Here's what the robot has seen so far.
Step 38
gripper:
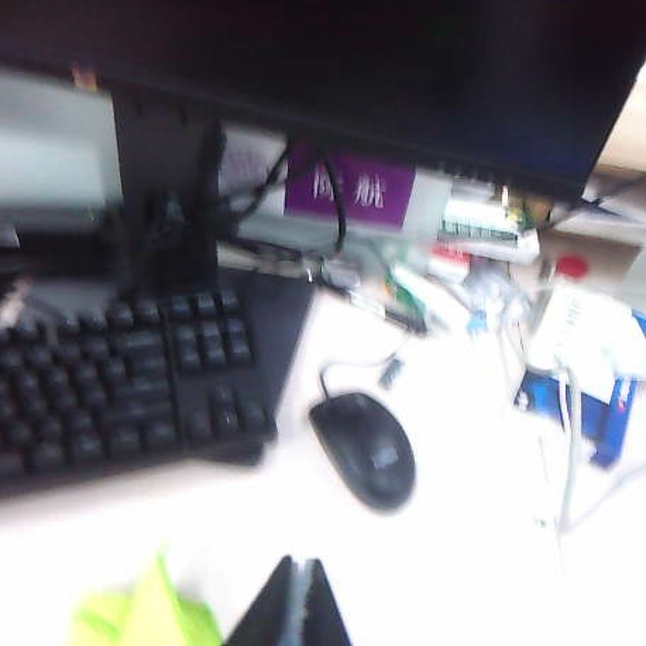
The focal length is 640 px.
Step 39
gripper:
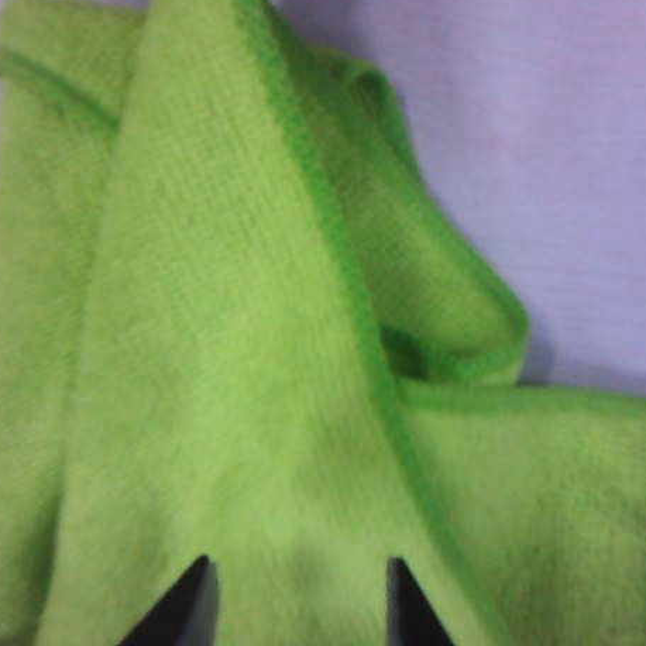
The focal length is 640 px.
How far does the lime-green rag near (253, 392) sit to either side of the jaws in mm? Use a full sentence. The horizontal offset in the image from the tool tip to the lime-green rag near (253, 392) is 15 mm left.
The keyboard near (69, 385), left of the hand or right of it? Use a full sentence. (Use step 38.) Horizontally, the keyboard near (69, 385) is offset from the gripper to the left.
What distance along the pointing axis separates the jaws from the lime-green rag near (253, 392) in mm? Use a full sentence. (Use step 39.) The lime-green rag near (253, 392) lies ahead of the gripper tips, along the gripper axis, by 46 mm.
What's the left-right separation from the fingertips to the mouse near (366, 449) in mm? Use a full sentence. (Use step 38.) The sideways correction needed to align the end effector with the mouse near (366, 449) is 8 mm right.
